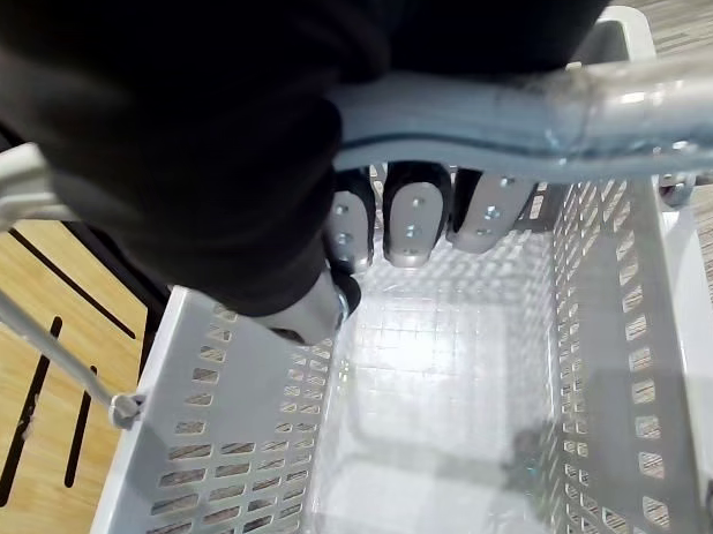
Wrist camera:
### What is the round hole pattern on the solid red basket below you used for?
The basket below you is white, not red, and its holes are slots rather than round.

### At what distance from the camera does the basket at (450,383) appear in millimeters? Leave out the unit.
339

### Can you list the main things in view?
White plastic basket, robot fingers, dark sleeve-like covering, pale metallic bar, light wood surface with black slots

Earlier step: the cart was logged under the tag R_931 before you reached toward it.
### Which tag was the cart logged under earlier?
R_931

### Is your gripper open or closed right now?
Your hand looks open, with its fingers extended rather than curled into a fist.

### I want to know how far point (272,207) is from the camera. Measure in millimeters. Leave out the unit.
58

